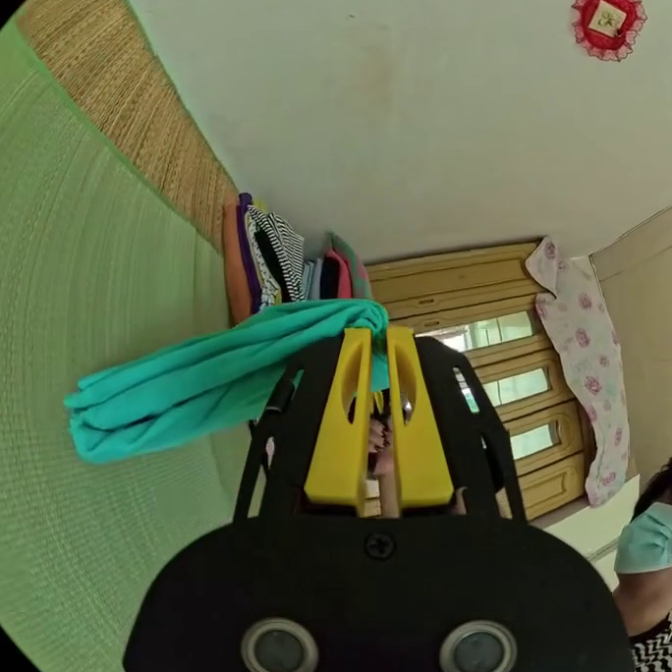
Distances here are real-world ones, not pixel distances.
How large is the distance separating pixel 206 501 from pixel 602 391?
9.288ft

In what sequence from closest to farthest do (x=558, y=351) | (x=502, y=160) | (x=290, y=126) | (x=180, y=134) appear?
1. (x=180, y=134)
2. (x=290, y=126)
3. (x=502, y=160)
4. (x=558, y=351)

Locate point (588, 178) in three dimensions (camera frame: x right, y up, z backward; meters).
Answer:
(1.535, 1.013, -1.067)

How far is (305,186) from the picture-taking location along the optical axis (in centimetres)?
118.2

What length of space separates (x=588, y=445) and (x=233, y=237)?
3.04 metres

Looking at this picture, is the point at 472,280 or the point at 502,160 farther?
the point at 472,280

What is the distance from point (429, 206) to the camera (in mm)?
1478

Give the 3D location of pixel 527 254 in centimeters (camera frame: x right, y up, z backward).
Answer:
(167.6, 73.6, -200.4)

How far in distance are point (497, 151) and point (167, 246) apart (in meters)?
1.40

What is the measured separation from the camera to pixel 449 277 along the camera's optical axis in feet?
6.81

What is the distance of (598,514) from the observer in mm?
1495

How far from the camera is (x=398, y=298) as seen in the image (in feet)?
6.92

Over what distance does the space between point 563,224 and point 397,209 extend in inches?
62.73

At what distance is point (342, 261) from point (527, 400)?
1857 mm

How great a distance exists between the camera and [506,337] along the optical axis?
6.482 ft

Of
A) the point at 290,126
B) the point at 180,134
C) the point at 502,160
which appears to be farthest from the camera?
the point at 502,160

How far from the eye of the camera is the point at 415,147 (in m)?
1.00

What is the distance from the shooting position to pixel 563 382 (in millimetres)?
1855

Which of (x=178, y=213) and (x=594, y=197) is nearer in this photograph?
(x=178, y=213)

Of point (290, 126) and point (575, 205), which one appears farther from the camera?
point (575, 205)

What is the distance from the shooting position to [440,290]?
2070 mm

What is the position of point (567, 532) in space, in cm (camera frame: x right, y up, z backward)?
(204.8, -185.4, -154.4)

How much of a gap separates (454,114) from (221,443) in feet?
4.53
